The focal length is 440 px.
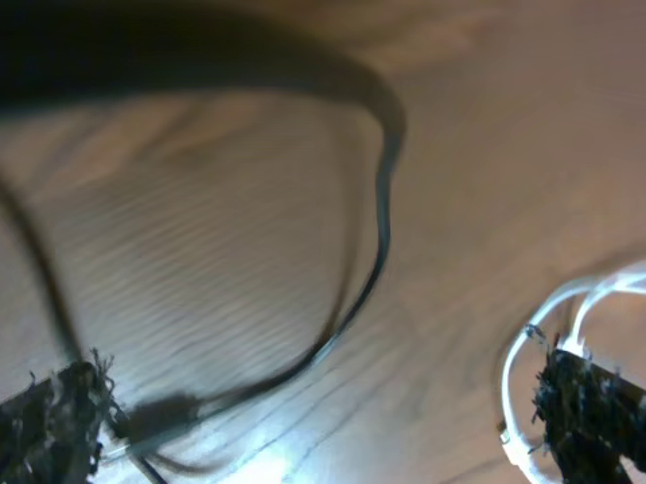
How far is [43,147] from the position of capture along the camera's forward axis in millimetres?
183

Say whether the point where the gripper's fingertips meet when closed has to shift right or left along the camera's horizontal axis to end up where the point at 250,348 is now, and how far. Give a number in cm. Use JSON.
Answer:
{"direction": "left", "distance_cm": 3.3}

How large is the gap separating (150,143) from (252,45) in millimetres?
66

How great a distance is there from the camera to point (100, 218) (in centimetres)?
19.2

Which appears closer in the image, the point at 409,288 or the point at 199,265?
the point at 199,265

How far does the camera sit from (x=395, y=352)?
0.24 metres

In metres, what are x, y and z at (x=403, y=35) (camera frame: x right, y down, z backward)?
(0.041, -0.105, -0.222)

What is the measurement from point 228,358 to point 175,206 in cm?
7.9

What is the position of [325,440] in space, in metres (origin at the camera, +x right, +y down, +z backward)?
(0.001, 0.107, -0.235)

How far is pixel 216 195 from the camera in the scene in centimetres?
20.5

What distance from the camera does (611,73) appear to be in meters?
0.26

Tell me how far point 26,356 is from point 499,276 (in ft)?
0.80

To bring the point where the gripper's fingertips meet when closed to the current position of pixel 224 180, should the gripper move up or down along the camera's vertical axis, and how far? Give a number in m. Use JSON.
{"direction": "up", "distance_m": 0.063}

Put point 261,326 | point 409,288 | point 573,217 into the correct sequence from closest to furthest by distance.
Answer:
point 261,326
point 409,288
point 573,217

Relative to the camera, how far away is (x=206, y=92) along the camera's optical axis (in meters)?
0.20

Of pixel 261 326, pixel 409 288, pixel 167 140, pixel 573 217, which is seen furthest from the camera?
pixel 573 217

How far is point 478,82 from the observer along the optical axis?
0.24 metres

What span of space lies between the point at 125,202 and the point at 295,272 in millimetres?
86

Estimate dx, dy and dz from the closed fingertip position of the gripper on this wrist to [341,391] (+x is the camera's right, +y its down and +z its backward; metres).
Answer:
(0.013, 0.046, -0.139)

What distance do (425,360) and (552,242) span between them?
103 mm

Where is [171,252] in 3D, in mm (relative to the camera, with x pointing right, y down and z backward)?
(-71, 5, -202)

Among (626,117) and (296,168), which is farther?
(626,117)

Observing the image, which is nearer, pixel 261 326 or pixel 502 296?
pixel 261 326

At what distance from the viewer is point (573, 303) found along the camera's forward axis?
0.27 meters

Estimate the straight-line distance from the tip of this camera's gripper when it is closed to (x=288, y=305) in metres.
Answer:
0.13

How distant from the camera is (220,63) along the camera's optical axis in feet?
0.65

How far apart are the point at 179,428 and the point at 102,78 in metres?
0.17
